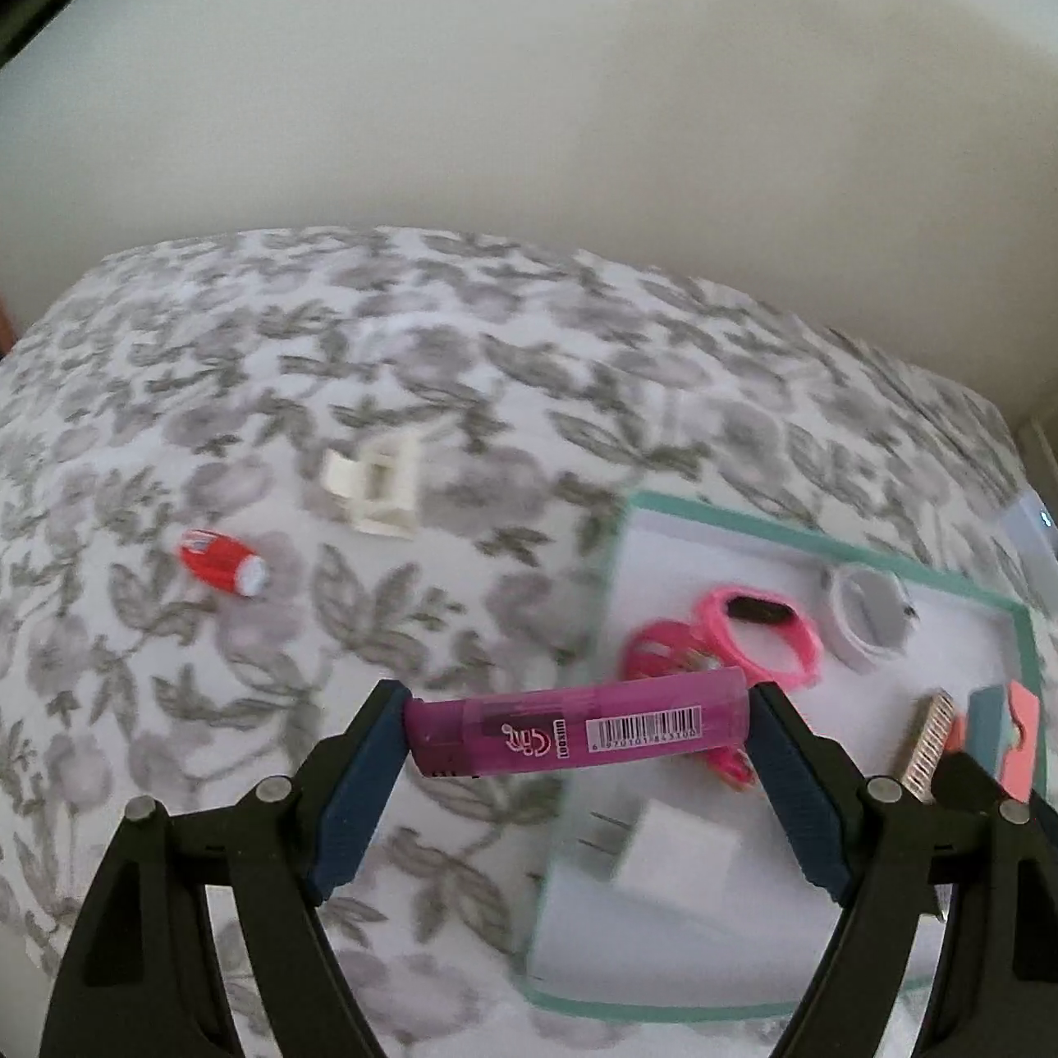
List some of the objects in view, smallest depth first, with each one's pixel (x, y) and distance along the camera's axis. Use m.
white tray: [596, 950]; 0.162 m
white power adapter: [671, 857]; 0.163 m
red and white bottle: [223, 562]; 0.209 m
pink wristband: [713, 614]; 0.222 m
white plastic bracket: [378, 490]; 0.235 m

